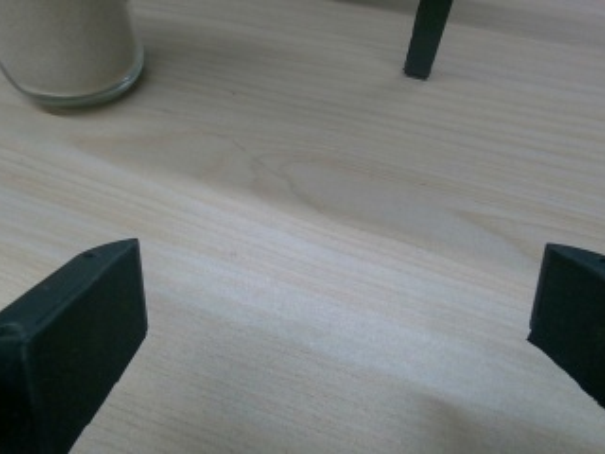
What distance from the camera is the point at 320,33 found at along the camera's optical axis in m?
0.329

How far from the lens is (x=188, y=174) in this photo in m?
0.224

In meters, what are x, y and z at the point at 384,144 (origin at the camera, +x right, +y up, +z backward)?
(0.050, 0.050, -0.248)

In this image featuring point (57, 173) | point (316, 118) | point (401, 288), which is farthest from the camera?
point (316, 118)

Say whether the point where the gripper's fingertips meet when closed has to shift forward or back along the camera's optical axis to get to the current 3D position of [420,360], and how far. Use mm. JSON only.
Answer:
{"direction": "forward", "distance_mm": 51}

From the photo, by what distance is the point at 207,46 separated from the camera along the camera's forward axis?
0.310 m

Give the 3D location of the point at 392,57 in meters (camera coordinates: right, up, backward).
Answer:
(0.068, 0.128, -0.311)

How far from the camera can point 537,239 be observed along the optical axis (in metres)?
0.208

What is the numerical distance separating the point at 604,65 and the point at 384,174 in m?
0.227

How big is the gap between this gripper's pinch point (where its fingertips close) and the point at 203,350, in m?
0.081

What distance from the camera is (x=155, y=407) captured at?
0.147 metres

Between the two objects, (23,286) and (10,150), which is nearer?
(23,286)

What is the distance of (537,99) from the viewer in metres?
0.287

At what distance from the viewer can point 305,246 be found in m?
0.197

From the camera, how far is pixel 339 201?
0.217m

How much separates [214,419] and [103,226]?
10.9 centimetres

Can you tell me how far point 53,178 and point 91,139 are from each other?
1.38 inches

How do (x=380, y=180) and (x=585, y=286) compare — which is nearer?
(x=585, y=286)

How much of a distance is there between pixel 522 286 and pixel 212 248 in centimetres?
14.5

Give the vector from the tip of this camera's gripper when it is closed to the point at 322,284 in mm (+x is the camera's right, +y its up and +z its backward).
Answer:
(1, -19, -72)

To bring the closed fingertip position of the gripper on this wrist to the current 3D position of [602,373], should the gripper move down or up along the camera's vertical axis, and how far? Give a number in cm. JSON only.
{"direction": "down", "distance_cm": 2.2}

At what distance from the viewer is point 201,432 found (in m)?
0.143

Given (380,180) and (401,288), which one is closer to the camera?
(401,288)

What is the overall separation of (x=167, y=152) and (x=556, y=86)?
0.905 feet

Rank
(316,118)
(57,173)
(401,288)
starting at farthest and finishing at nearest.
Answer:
(316,118), (57,173), (401,288)

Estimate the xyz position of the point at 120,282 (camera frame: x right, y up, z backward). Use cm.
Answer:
(-3.6, -1.1, -8.1)

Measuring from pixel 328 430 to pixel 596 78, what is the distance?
1.051 feet
